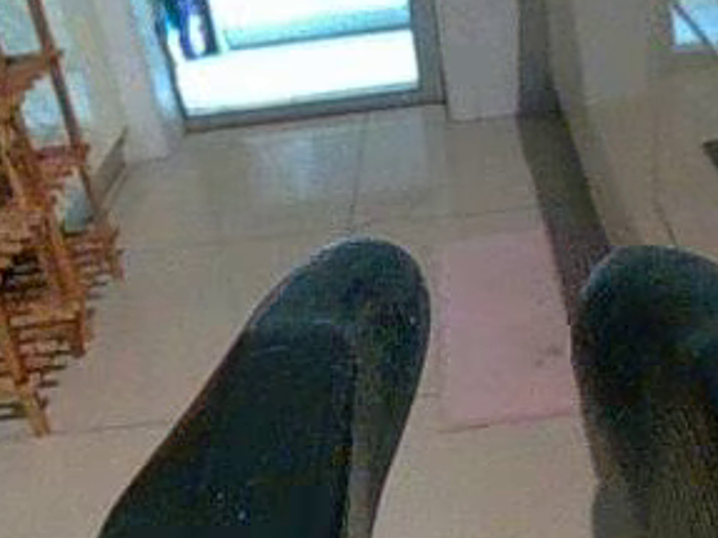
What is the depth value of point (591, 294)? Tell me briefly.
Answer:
Depth: 10.0 cm.
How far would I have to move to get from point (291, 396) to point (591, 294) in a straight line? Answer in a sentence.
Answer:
It comes to 4.1 cm.
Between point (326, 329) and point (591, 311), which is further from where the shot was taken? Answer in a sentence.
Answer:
Point (591, 311) is further away.
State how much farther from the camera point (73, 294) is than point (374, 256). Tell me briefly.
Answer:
146.2 cm more distance.
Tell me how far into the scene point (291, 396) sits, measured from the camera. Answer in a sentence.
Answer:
It's roughly 7.1 cm from the lens.
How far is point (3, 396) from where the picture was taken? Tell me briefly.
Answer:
Roughly 144.4 cm.
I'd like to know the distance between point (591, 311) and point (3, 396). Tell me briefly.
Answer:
Best guess: 144.7 cm.
